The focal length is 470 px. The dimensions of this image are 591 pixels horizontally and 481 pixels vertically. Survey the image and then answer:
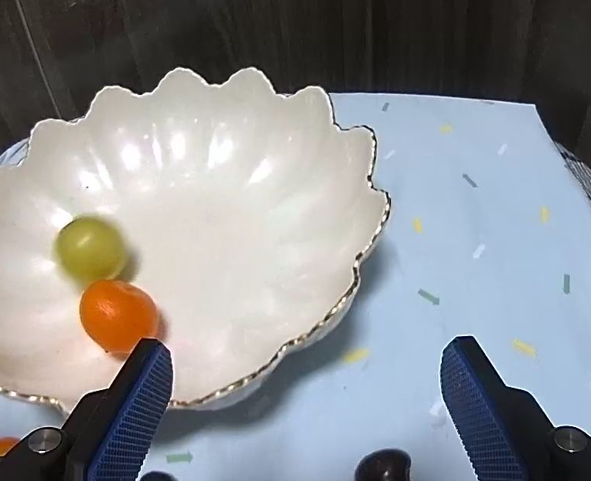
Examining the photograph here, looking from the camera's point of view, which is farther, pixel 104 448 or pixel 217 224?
pixel 217 224

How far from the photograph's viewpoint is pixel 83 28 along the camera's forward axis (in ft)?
1.46

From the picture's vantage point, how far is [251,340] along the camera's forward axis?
0.26 m

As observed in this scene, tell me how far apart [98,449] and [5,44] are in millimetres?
499

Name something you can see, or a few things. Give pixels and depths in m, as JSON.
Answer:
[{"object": "scalloped white bowl", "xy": [298, 180], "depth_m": 0.333}]

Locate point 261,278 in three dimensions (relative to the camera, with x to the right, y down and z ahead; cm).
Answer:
(-2.2, 2.4, 29.9)

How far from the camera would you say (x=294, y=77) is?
63.0 cm

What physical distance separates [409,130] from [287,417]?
0.860 feet

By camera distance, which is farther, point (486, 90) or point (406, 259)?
point (486, 90)

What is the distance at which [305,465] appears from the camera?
22.3 centimetres

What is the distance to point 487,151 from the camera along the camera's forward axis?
1.197ft

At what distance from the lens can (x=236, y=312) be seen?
0.928ft

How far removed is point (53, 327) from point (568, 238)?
1.152ft

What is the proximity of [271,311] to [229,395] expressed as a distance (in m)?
0.09

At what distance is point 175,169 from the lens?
1.200 feet

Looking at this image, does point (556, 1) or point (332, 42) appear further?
point (332, 42)

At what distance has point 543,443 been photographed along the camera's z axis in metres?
0.07

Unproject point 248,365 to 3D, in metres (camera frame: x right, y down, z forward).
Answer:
(-0.025, 0.065, 0.242)
